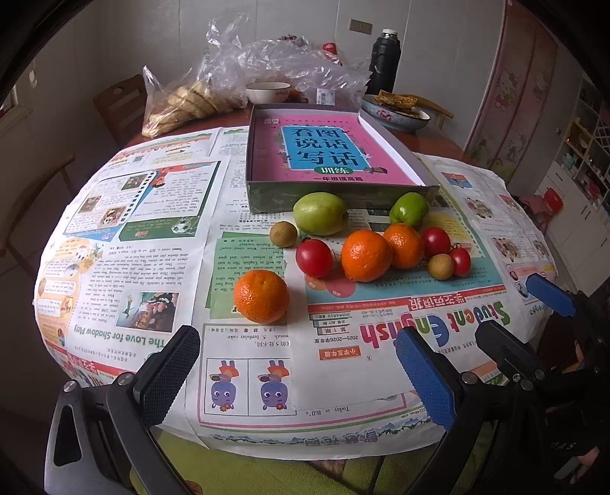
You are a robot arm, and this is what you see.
**How far would I have to move to get from the lone orange near (x=261, y=296) to the white bowl near (x=266, y=91) in a straight line in centimetres?**
50.0 cm

**Tell me how far into the scene the lone orange near (x=261, y=296) sits, measured from the camera. I need it in centimetres.**
15.3 cm

**What is the Euclidean distance between the red tomato near (x=314, y=258) and the shallow grey box near (x=266, y=198) in centimetres?**
8.8 cm

**Could you estimate how far the red tomato near (x=314, y=258) is from the camera in centimetres?**
18.4 cm

**Which has the larger depth value, the white bowl near (x=266, y=91) or the spot at pixel (x=481, y=249)?**
The white bowl near (x=266, y=91)

**Need depth of the shallow grey box near (x=266, y=198) from the camera. I need it in centimetres.**
22.9 cm

**Q: distance between the spot at pixel (x=226, y=292) and the spot at pixel (x=376, y=435) in centimetres?**
15.9 cm

